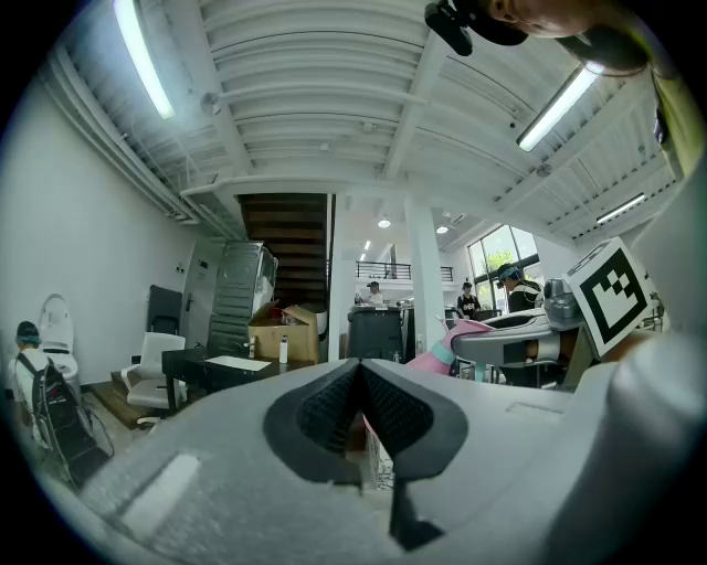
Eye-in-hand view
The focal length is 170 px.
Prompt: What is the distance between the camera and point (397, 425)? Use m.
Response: 0.07 meters.

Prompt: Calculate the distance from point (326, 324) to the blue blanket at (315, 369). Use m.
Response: Not in view.

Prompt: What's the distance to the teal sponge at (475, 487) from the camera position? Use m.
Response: Teal sponge not visible.

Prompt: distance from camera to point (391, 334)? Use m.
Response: 1.65 meters.

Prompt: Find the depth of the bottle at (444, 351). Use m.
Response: 0.18 meters.

